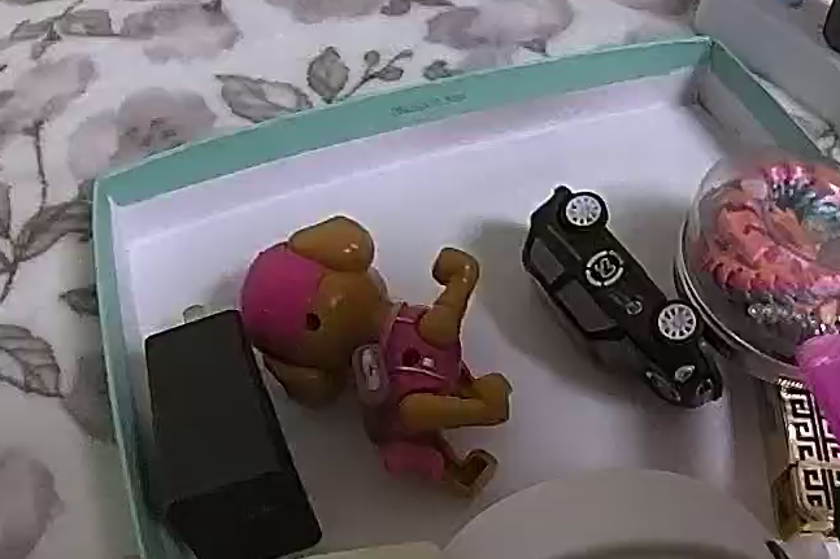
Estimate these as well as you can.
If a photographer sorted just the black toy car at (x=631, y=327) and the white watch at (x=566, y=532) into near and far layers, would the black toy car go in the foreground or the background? The background
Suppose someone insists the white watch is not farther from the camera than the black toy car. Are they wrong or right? Right
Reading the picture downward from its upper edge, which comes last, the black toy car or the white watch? The white watch
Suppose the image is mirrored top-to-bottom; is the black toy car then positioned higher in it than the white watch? No
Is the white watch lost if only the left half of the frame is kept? Yes
